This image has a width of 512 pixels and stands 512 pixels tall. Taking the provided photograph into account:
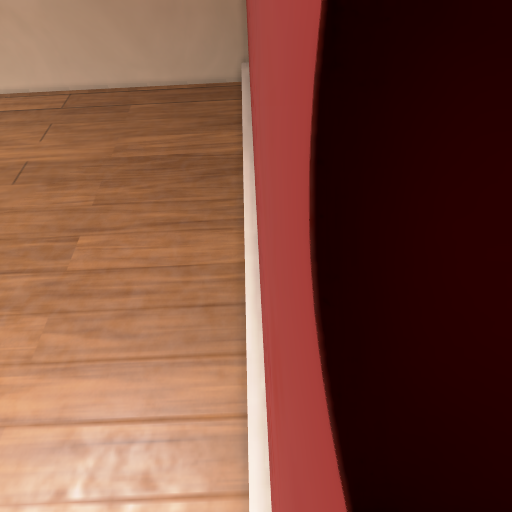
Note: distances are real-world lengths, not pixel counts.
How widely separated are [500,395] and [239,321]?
0.641 metres

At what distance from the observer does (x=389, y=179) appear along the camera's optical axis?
0.151 m

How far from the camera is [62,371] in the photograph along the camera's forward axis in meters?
0.645

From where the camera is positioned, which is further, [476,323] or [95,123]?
[95,123]

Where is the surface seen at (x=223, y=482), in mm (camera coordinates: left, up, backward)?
(70, -489, -525)

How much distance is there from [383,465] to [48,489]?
0.737 meters

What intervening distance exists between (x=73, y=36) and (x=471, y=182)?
1.781 meters

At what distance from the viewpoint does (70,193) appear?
972 mm

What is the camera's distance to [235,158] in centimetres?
104.9

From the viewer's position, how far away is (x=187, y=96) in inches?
51.59

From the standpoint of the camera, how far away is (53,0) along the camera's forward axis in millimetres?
1069

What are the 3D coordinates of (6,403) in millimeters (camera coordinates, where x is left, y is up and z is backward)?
(627, -371, -611)

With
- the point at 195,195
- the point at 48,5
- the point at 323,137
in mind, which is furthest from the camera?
the point at 48,5

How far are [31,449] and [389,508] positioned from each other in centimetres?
77.7

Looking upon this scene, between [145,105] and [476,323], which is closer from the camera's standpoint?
[476,323]

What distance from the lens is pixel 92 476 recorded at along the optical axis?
0.536 meters

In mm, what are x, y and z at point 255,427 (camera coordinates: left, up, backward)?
(1, -351, -498)

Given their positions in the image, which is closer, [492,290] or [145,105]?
[492,290]

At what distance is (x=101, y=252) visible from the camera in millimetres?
828

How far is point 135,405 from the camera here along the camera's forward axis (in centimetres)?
60.1

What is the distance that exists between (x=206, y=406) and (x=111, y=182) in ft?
2.991

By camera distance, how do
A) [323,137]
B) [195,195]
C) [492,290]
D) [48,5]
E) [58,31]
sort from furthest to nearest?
[58,31] → [48,5] → [195,195] → [323,137] → [492,290]

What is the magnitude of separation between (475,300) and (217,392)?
0.636 metres
